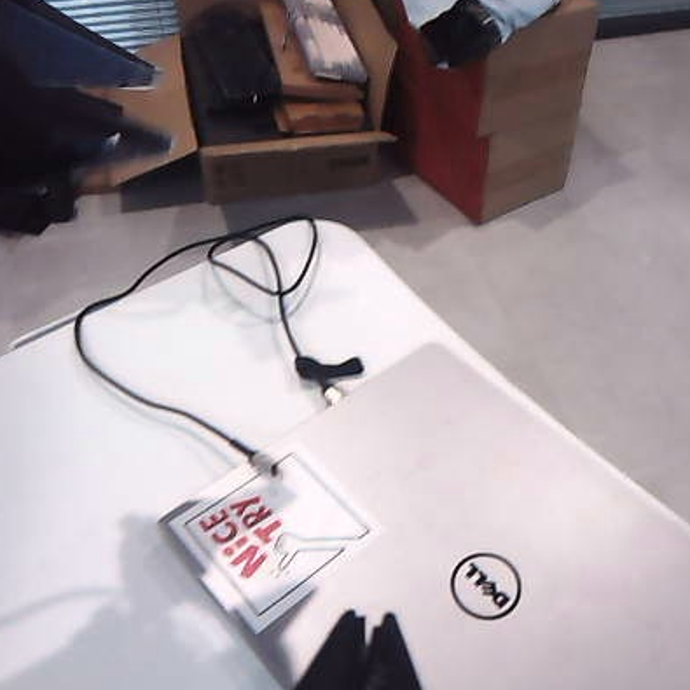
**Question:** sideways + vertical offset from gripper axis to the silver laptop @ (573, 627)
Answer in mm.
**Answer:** 73 mm right, 280 mm down

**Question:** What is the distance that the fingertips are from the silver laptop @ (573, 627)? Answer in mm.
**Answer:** 368 mm

